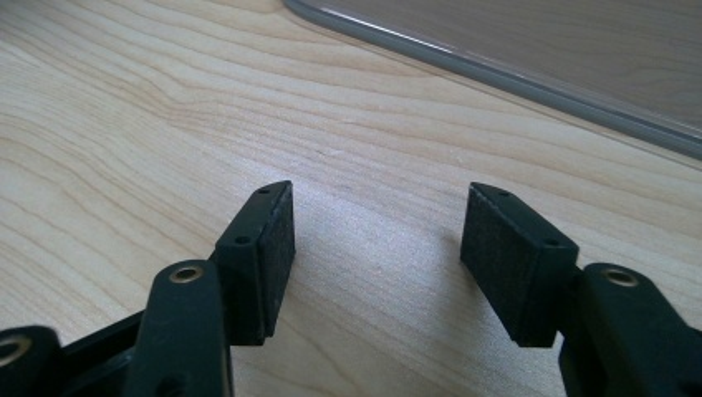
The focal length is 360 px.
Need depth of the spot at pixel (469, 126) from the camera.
13.2 cm

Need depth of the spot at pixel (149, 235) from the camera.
11.0 cm

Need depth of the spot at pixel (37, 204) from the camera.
11.5 cm

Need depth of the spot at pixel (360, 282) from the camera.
10.3 cm

